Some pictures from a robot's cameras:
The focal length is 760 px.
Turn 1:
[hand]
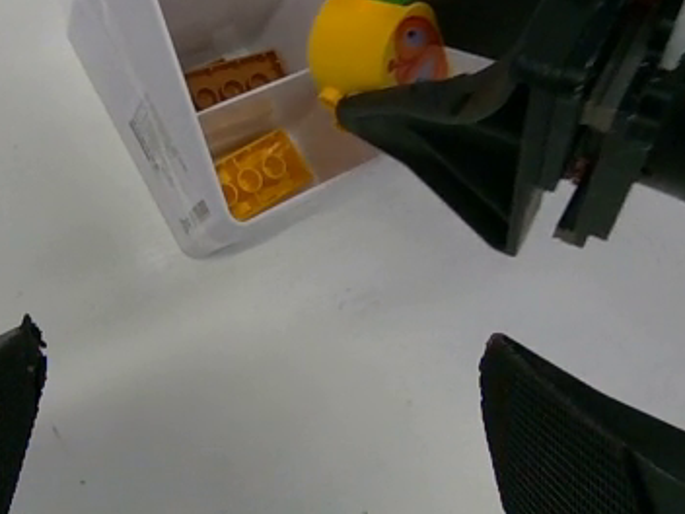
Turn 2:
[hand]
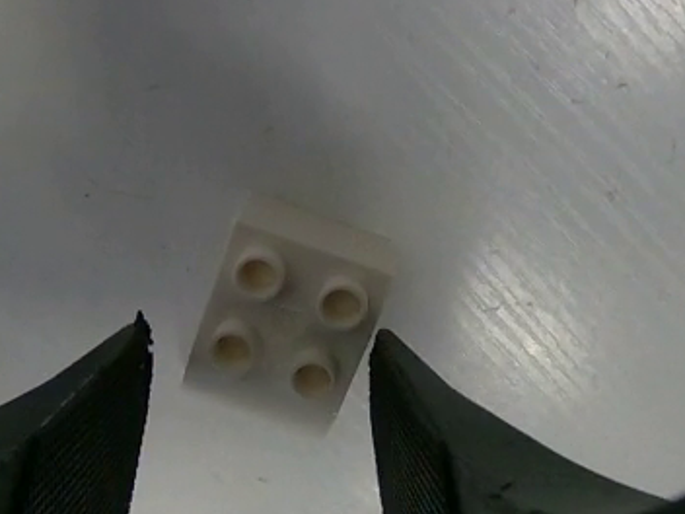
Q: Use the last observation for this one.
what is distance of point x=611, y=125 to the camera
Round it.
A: The camera's distance to point x=611, y=125 comes out to 15 centimeters.
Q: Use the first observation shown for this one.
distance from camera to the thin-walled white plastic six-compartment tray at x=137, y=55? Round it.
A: The distance between the lens and the thin-walled white plastic six-compartment tray at x=137, y=55 is 32 centimeters.
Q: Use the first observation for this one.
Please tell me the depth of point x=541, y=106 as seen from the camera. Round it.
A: The camera's distance to point x=541, y=106 comes out to 17 centimeters.
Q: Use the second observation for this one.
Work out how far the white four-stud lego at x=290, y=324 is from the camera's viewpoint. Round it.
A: Measured from the camera, the white four-stud lego at x=290, y=324 is 14 centimeters away.
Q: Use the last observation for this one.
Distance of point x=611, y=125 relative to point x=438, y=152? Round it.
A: Straight-line distance, point x=438, y=152 to point x=611, y=125: 3 centimeters.
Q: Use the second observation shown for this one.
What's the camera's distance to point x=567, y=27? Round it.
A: The depth of point x=567, y=27 is 14 centimeters.
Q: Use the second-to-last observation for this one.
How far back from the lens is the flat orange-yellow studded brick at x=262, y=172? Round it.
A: The range from the camera to the flat orange-yellow studded brick at x=262, y=172 is 39 centimeters.
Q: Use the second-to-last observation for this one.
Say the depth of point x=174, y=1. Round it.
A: The z-distance from the camera to point x=174, y=1 is 32 centimeters.
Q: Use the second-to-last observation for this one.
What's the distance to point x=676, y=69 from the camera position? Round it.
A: Looking through the camera, point x=676, y=69 is about 17 centimeters away.
